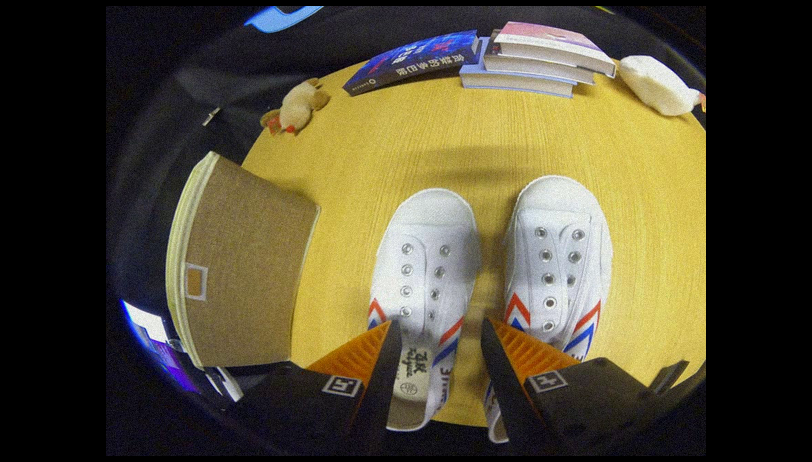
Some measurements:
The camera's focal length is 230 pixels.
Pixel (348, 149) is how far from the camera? The camera is 12.4 inches from pixel (348, 149).
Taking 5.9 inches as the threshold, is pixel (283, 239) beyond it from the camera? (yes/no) Yes.
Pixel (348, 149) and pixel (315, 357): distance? Approximately 13.3 inches.
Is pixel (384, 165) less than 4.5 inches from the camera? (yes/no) No.
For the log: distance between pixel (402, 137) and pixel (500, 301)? I get 9.9 inches.
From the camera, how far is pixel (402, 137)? Close to 10.8 inches.
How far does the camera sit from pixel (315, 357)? Roughly 9.2 inches.
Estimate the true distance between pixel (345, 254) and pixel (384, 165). My estimate is 5.2 inches.
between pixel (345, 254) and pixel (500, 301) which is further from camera Pixel (345, 254), I'd say.
